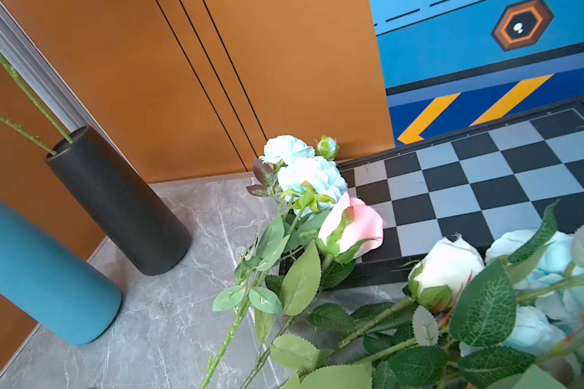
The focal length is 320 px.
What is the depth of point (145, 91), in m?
0.580
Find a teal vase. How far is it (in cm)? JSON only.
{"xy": [28, 266], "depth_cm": 38.1}
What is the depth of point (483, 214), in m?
0.280
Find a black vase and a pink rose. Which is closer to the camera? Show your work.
Black vase: pixel (112, 192), depth ~ 40.7 cm
Pink rose: pixel (349, 235), depth ~ 28.0 cm
Compare the depths: 28.0 < 40.7
Closer to the camera: pink rose
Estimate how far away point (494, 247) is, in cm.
25.3
